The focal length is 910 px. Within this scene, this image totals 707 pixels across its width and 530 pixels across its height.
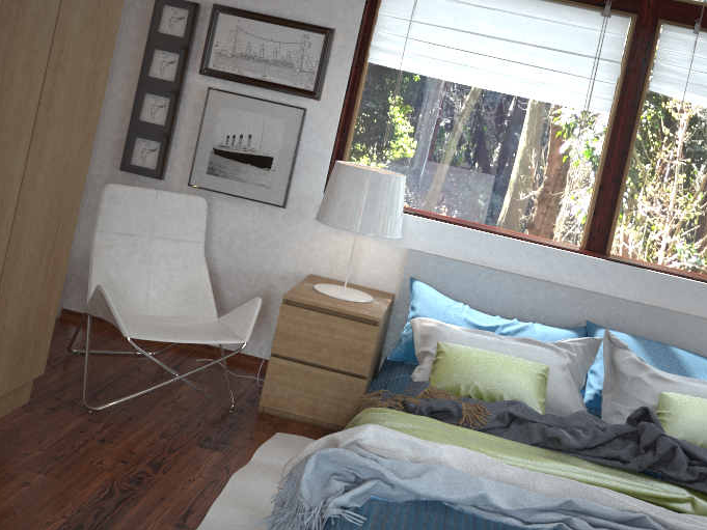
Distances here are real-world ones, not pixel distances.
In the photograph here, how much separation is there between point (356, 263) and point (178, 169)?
3.33 ft

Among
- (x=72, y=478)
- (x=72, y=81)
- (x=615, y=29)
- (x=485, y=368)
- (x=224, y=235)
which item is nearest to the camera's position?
(x=72, y=81)

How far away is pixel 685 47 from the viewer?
167 inches

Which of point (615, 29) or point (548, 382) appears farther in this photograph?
point (615, 29)

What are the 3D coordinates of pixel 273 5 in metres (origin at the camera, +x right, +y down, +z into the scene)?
(-0.40, -1.28, 4.38)

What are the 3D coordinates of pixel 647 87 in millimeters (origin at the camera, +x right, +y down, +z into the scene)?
(1437, -861, 4298)

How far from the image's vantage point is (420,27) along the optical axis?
4398 mm

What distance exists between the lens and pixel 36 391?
371 centimetres

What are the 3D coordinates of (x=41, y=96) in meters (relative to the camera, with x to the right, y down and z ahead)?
(-0.92, -0.50, 2.67)

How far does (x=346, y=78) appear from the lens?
14.4ft

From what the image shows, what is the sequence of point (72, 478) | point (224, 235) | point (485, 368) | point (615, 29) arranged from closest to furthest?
point (72, 478) < point (485, 368) < point (615, 29) < point (224, 235)

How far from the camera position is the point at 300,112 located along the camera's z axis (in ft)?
14.4

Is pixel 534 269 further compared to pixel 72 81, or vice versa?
pixel 534 269

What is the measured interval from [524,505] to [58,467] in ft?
4.96

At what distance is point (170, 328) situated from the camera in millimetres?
3964

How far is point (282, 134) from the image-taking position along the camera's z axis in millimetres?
4420

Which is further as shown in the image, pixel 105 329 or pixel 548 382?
pixel 105 329

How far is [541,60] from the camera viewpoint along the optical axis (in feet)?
14.2

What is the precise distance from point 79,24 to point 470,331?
2101 millimetres

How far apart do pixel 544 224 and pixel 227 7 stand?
1.90m

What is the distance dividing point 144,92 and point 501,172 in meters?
1.82

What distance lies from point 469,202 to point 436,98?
0.55 m

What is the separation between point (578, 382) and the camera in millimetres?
3924
